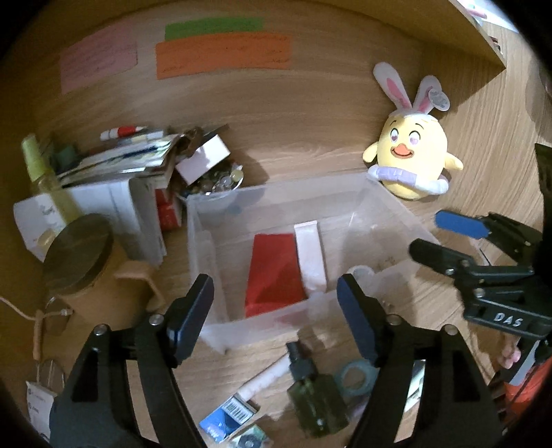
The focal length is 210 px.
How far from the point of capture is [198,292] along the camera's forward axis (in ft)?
0.305

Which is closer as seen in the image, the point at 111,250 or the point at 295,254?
the point at 111,250

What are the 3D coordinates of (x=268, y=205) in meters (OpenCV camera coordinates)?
(-0.009, -0.022, 0.275)

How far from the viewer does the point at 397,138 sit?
1.063 ft

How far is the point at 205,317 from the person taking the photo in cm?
9.4

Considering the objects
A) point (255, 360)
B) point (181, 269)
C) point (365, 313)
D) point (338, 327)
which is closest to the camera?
point (365, 313)

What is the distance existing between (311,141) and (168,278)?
336mm

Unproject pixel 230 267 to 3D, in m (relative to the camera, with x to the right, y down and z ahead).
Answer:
(-0.056, 0.055, 0.256)

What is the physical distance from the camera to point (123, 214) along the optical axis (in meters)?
0.177

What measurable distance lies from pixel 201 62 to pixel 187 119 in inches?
3.68

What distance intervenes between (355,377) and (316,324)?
2.93 inches

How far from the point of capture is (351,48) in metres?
0.264

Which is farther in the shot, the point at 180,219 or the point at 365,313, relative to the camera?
the point at 180,219

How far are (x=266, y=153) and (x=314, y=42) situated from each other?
22.4cm

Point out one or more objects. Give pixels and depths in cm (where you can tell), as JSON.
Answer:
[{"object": "teal tape ring", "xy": [357, 377]}, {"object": "dark green bottle", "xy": [312, 396], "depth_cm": 12.0}]

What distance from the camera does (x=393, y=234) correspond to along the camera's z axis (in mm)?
263

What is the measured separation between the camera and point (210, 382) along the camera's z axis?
0.497 ft

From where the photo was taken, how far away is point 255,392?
5.73 inches
